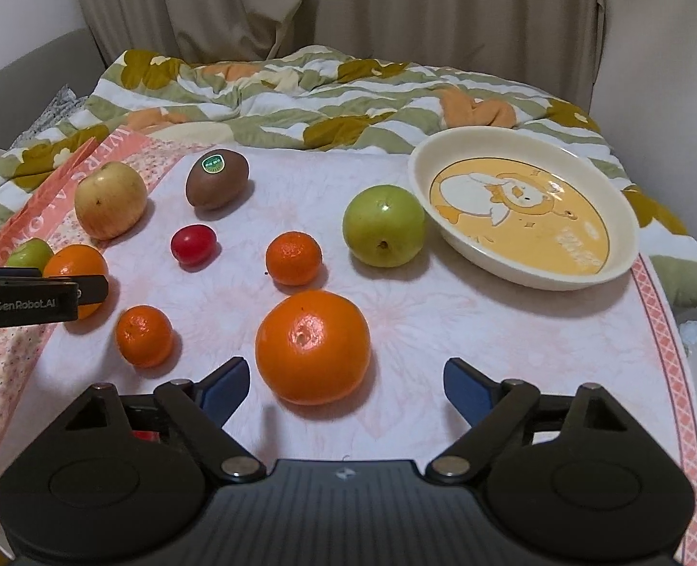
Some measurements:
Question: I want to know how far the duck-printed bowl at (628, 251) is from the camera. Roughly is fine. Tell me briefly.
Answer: About 206 mm from the camera.

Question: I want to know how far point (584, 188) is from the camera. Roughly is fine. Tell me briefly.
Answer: About 278 mm from the camera.

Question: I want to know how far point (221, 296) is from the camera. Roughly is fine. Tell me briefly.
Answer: About 231 mm from the camera.

